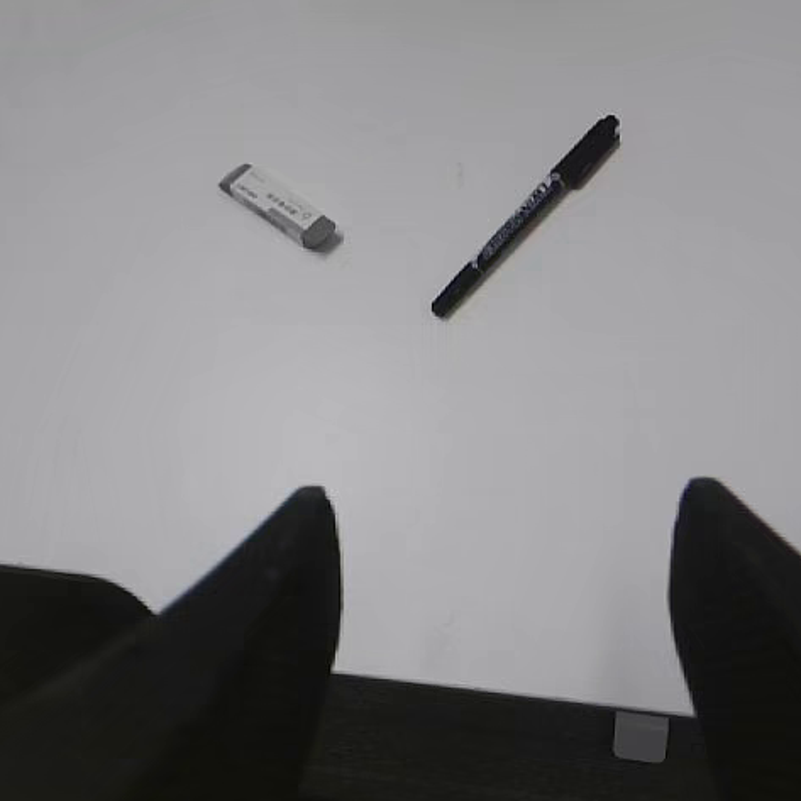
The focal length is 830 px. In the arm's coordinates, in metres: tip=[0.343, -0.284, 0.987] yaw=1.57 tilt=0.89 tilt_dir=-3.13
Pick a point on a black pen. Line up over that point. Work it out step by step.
Black pen: at (576, 165)
Going straight down, the gripper lands at: (510, 696)
Offset right in the image: about 0.034 m
Offset up in the image: about 0.236 m
Image right, in the arm's axes = (cos(yaw), sin(yaw)) = (cos(1.57), sin(1.57)) = (0.001, 1.000)
Image up, in the arm's axes = (-sin(yaw), cos(yaw)) = (-1.000, 0.001)
Move = offset right * image right + offset up * image up = 0.034 * (0.001, 1.000) + 0.236 * (-1.000, 0.001) = (-0.236, 0.034) m
Goal = tip + move = (0.343, -0.284) + (-0.236, 0.034) = (0.107, -0.250) m
Length of the move = sqrt((-0.236)^2 + 0.034^2) = 0.238 m
Lined up already (within 0.02 m)? 0.238 >= 0.02, so no
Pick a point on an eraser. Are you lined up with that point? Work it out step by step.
Eraser: at (246, 185)
Going straight down, the gripper lands at: (510, 696)
Offset right in the image: about -0.119 m
Offset up in the image: about 0.221 m
Image right, in the arm's axes = (cos(yaw), sin(yaw)) = (cos(1.57), sin(1.57)) = (0.001, 1.000)
Image up, in the arm's axes = (-sin(yaw), cos(yaw)) = (-1.000, 0.001)
Move = offset right * image right + offset up * image up = -0.119 * (0.001, 1.000) + 0.221 * (-1.000, 0.001) = (-0.221, -0.119) m
Goal = tip + move = (0.343, -0.284) + (-0.221, -0.119) = (0.122, -0.403) m
Length of the move = sqrt((-0.221)^2 + (-0.119)^2) = 0.251 m
Lined up (within 0.02 m)? 0.251 >= 0.02, so no
